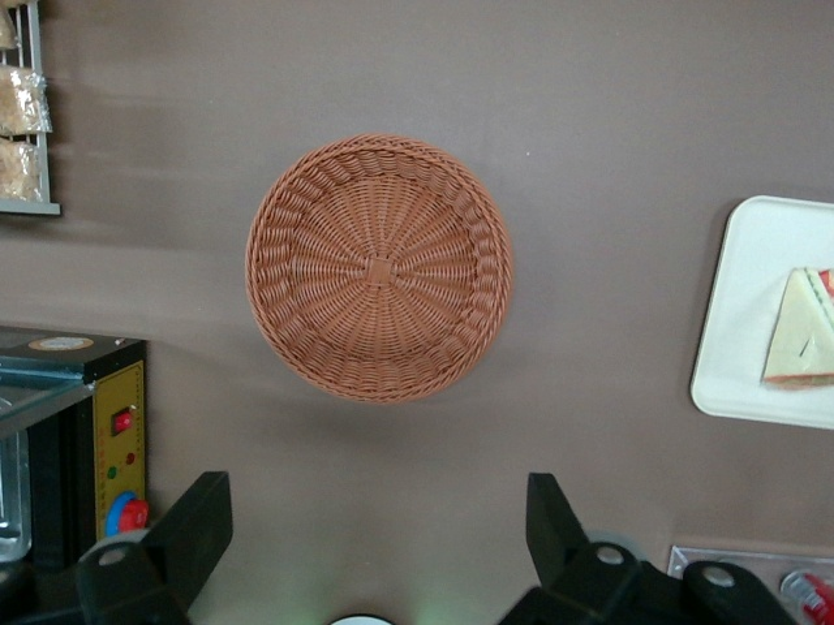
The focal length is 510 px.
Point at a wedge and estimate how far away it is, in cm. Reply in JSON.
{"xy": [804, 330], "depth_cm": 59.8}
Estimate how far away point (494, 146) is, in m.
0.578
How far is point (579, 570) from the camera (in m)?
0.100
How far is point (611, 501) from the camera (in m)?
0.651
